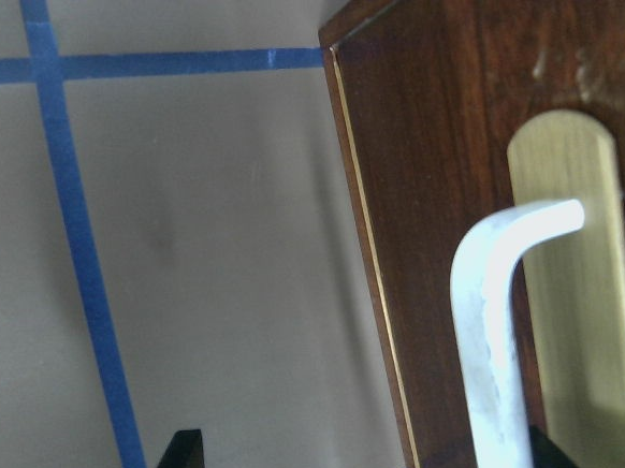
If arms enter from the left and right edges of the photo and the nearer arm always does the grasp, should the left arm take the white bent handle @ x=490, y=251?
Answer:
no
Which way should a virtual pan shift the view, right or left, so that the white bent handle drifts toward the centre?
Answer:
right
